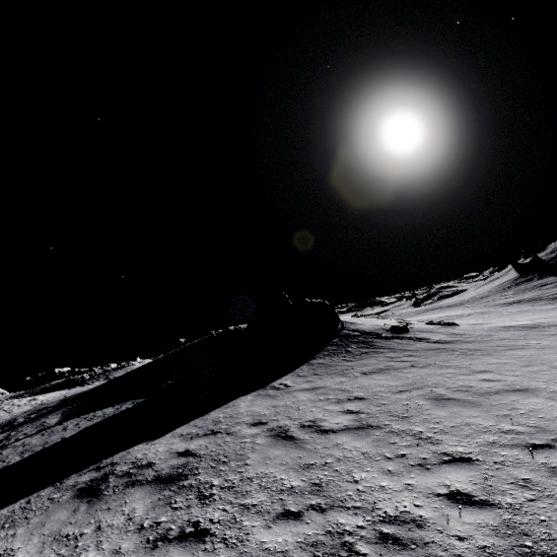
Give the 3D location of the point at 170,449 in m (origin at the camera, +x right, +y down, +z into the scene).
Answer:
(-2.74, 4.33, 8.08)

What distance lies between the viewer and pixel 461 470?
4853 millimetres

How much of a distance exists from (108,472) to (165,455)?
1253mm

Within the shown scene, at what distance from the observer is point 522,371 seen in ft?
30.6

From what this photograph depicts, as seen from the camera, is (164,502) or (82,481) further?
(82,481)

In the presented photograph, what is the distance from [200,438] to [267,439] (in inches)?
82.9

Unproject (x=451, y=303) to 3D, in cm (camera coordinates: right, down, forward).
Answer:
(3270, 481, 6013)

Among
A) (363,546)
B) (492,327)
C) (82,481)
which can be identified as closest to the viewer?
(363,546)

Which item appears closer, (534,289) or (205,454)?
(205,454)

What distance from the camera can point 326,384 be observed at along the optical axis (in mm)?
11336

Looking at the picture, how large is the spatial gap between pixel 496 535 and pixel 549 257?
71.9 meters

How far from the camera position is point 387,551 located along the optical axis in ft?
11.6

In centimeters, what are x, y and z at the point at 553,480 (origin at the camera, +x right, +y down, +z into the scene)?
(364, 268, 427)

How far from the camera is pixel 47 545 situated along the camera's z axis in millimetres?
5013

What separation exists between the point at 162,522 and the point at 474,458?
196 inches

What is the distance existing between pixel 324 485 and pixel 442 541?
1.91m

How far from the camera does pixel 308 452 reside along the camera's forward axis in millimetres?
6342

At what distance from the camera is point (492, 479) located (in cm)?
451

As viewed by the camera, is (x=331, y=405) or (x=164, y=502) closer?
(x=164, y=502)

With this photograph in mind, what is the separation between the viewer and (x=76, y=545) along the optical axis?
4.84 meters

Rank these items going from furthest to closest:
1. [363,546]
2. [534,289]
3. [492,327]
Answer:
[534,289] → [492,327] → [363,546]

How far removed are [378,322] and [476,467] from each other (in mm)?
19675

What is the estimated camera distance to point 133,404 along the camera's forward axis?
48.5 ft
